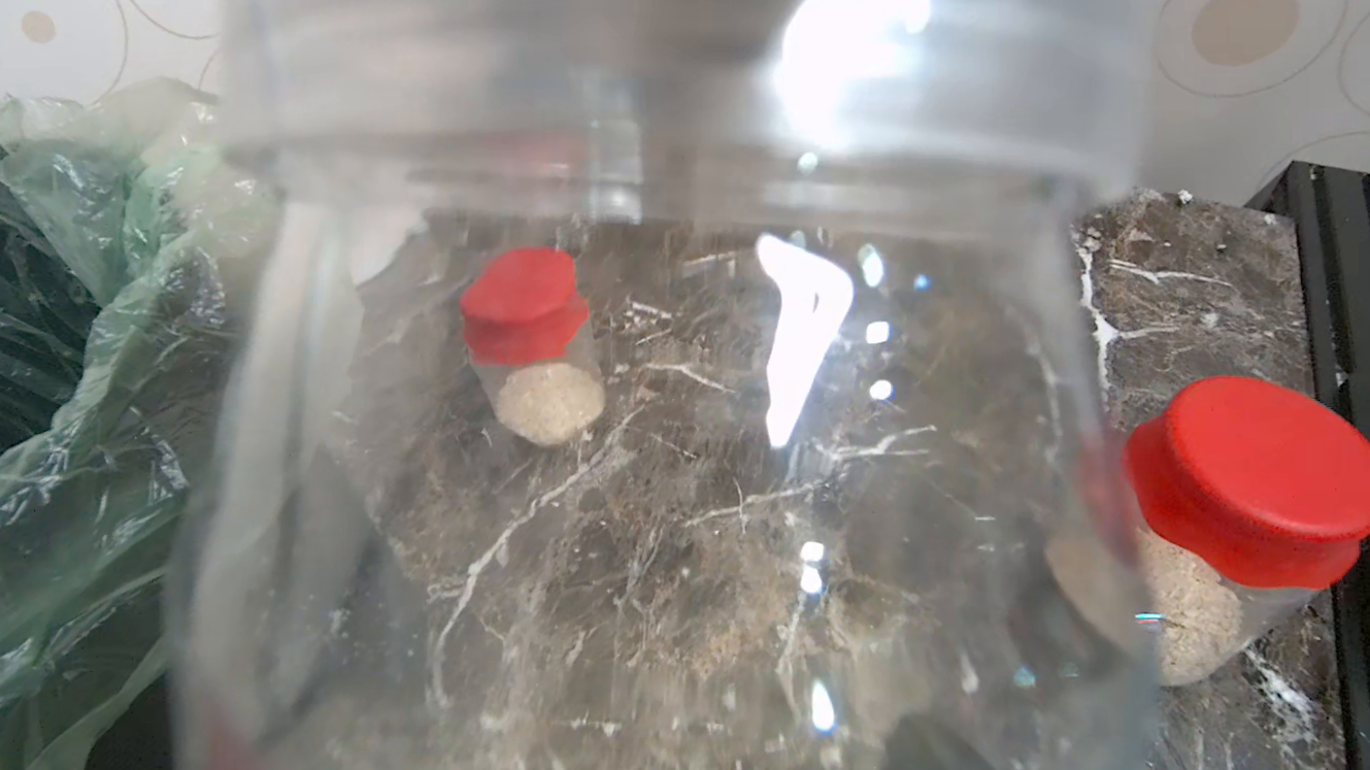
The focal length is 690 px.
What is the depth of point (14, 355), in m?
0.28
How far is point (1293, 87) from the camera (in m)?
0.51
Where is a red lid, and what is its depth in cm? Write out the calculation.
Location: (1262, 484)
Edges: (1204, 559), (1309, 397)
Apparent size = sqrt((1309 - 1204)**2 + (559 - 397)**2) = 193 px
True size ~ 7.2 cm
Depth = focal length * true size / apparent size = 690 * 7.2 / 193 = 25.7 cm
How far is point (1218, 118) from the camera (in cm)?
54.8
